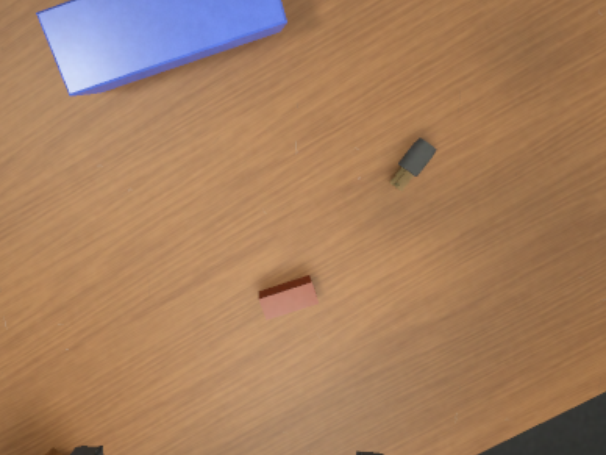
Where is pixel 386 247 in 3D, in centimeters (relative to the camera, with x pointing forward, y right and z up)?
(42.2, 6.5, -1.6)

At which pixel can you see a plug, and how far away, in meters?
[413,163], 0.391 meters

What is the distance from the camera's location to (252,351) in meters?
0.436

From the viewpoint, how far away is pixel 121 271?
40.4cm

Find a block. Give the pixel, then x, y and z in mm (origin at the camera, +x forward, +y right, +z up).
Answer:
(288, 297), at (408, -13, -55)

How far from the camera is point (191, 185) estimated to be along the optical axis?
1.283ft

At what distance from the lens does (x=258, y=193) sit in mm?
398

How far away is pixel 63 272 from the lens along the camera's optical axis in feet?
1.311

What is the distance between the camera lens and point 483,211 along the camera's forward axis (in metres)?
0.421

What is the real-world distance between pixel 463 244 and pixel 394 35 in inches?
6.71

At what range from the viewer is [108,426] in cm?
44.2

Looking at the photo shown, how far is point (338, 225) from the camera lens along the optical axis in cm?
41.2

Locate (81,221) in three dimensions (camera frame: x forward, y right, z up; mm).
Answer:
(390, -173, 5)
